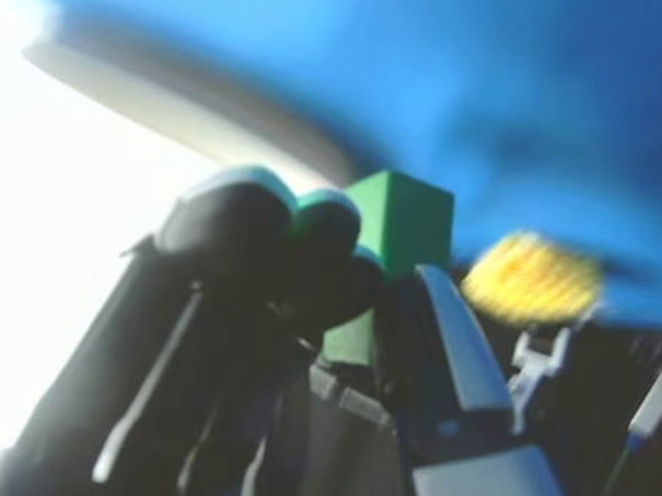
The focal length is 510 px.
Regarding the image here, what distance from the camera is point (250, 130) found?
232 millimetres

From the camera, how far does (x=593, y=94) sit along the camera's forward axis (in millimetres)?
119

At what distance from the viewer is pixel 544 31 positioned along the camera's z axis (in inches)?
4.11

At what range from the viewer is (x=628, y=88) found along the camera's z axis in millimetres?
111

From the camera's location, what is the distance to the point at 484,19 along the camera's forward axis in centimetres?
10.9

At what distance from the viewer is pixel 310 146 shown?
0.247m
